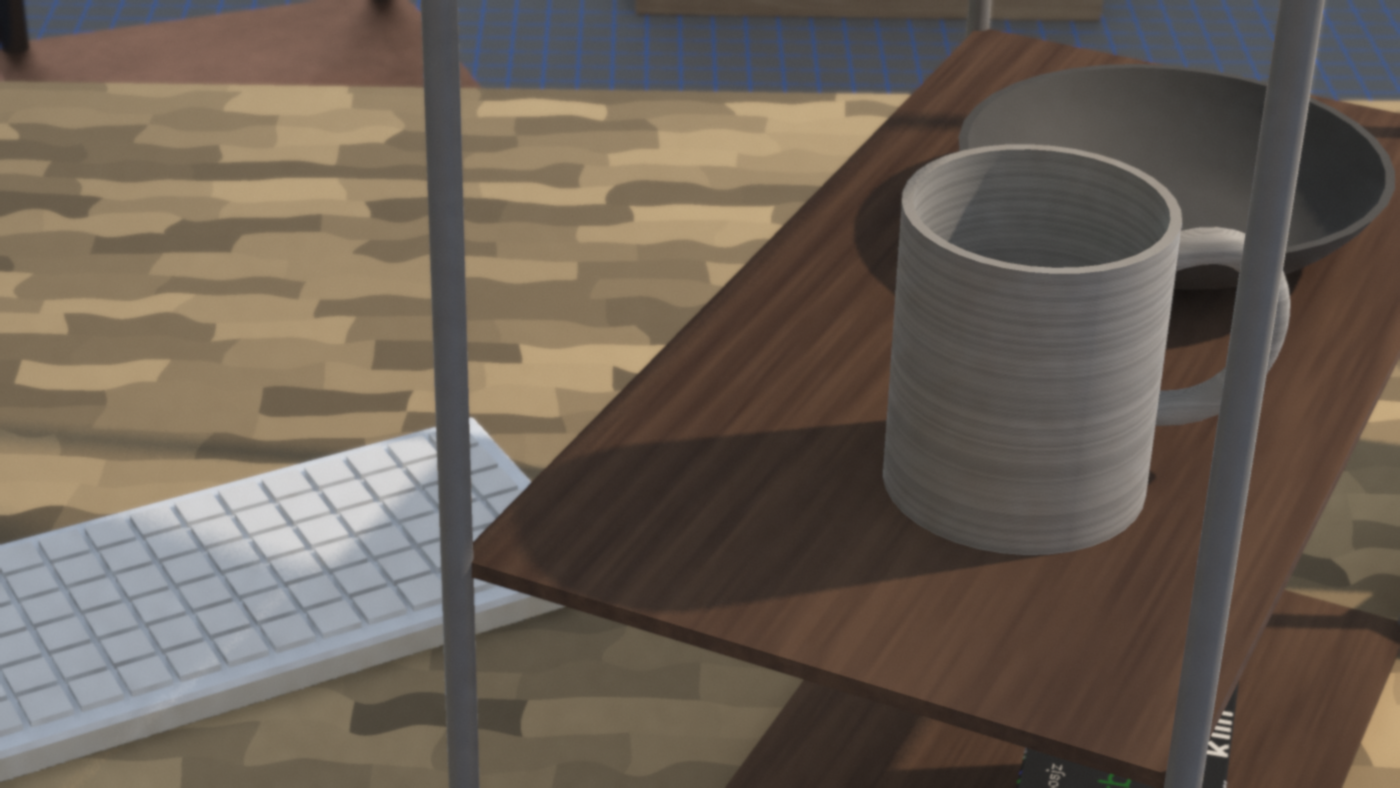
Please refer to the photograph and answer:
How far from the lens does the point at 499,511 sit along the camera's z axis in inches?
42.69

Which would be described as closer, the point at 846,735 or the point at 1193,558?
the point at 1193,558

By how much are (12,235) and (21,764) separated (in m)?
0.425

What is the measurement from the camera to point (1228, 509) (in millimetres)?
587

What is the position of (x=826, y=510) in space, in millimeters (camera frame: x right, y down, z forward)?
(35, 32, 727)

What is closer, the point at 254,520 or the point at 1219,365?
the point at 1219,365

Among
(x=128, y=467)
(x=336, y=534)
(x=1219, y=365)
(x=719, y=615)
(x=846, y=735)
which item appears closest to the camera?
(x=719, y=615)

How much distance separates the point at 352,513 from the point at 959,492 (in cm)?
43.0

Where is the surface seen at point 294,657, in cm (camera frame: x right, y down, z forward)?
(-15.4, 10.0, 100.3)

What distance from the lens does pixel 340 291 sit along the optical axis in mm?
1271

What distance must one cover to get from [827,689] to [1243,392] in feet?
1.497

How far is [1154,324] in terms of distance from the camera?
0.691 m

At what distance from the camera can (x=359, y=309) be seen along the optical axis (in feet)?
4.124

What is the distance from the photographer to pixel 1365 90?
3.727 meters

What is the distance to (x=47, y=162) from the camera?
138.1cm

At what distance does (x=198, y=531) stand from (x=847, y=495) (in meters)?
0.413

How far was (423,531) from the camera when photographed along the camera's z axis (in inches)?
42.16

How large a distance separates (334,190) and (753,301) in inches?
22.76

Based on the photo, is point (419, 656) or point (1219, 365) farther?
point (419, 656)

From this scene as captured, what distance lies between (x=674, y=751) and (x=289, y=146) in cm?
53.8

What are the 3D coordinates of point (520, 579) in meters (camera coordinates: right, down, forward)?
(-0.047, 0.049, 0.698)

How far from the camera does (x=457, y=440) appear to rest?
26.77 inches

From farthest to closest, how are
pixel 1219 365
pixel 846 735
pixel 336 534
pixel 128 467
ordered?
pixel 128 467, pixel 336 534, pixel 846 735, pixel 1219 365
